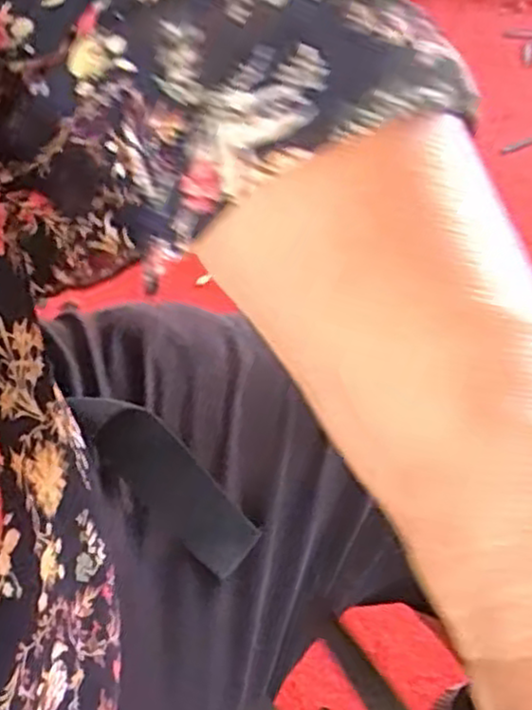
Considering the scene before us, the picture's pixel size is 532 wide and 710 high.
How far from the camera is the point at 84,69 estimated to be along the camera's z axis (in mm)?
199

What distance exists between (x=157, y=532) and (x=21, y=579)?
0.482 feet

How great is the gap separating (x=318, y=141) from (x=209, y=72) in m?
0.029

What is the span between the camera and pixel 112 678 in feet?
0.802

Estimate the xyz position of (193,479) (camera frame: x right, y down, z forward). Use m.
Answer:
(-0.034, 0.059, 0.350)

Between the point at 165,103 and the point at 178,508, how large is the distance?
204 millimetres

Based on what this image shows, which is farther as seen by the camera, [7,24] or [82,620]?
[82,620]

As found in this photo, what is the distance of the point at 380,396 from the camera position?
0.155m

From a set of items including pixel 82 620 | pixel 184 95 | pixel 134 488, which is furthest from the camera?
pixel 134 488

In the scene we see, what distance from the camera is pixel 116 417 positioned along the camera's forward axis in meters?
0.321

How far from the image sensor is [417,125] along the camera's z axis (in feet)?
0.562

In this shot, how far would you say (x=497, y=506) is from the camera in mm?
133

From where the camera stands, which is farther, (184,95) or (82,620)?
(82,620)

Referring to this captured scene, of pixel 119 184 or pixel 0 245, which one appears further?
pixel 119 184

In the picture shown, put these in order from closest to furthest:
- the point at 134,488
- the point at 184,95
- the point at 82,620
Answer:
the point at 184,95, the point at 82,620, the point at 134,488

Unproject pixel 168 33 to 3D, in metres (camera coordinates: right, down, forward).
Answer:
(-0.023, -0.069, 0.178)

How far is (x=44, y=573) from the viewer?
0.212 metres

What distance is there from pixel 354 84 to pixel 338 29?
0.013m

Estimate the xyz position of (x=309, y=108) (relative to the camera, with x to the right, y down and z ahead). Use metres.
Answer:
(0.008, -0.050, 0.172)

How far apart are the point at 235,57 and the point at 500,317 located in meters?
0.079

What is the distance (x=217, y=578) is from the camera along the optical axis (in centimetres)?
35.5

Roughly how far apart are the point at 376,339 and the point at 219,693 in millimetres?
254

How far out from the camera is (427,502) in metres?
0.146
